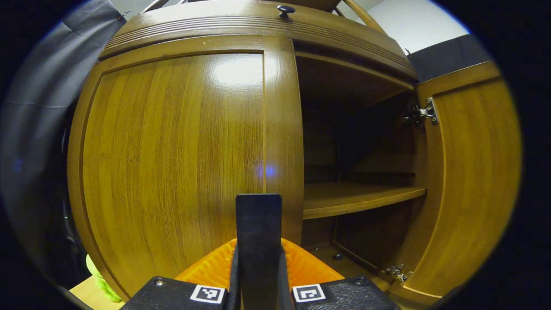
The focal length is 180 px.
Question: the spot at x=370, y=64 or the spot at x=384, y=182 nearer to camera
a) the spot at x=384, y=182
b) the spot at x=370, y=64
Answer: b) the spot at x=370, y=64

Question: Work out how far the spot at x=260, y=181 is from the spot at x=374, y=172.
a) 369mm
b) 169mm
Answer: a) 369mm

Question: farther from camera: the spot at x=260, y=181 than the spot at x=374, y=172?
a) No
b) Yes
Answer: a) No

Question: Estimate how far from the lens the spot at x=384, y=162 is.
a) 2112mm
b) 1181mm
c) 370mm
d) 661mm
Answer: c) 370mm

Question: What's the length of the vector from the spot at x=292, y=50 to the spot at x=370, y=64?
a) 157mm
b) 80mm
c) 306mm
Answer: a) 157mm

